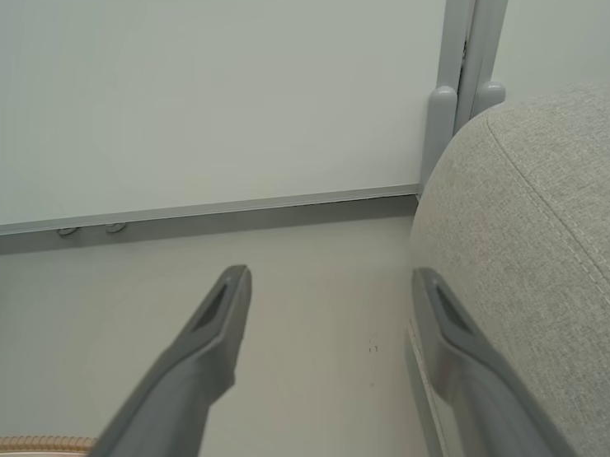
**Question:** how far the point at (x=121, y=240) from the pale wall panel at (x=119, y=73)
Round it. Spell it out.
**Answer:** thirty-three centimetres

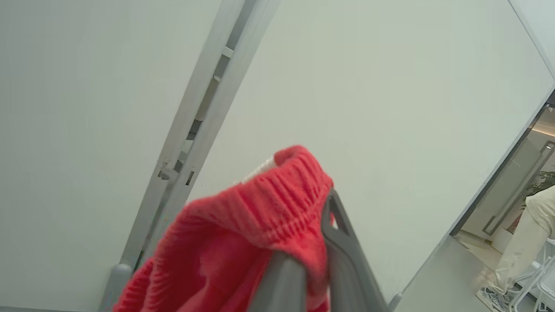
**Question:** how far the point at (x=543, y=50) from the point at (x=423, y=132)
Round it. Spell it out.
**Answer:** forty-three centimetres

